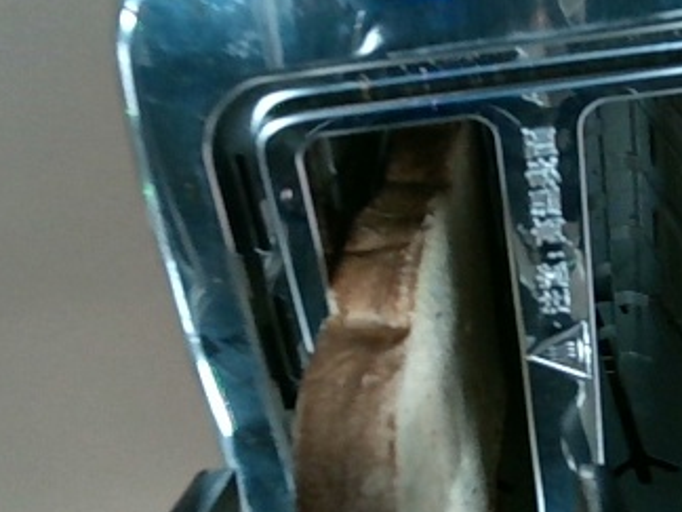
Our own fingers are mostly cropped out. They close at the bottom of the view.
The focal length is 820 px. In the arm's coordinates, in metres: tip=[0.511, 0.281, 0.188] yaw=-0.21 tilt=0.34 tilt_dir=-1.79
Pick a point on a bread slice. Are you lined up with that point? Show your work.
Bread slice: at (398, 422)
Where the gripper would land: (408, 503)
Error right in the picture ~ 0.000 m
Error up in the picture ~ 0.033 m
Picture right, in the arm's axes = (cos(yaw), sin(yaw)) = (cos(-0.21), sin(-0.21)) = (0.978, -0.208)
Picture up, in the arm's axes = (-sin(yaw), cos(yaw)) = (0.208, 0.978)
Move = error right * picture right + error up * picture up = 0.000 * (0.978, -0.208) + 0.033 * (0.208, 0.978) = (0.007, 0.032) m
Goal = tip + move = (0.511, 0.281) + (0.007, 0.032) = (0.518, 0.313) m
Length of the move = sqrt(0.007**2 + 0.032**2) = 0.033 m
Lined up (within 0.02 m)? 0.033 >= 0.02, so no
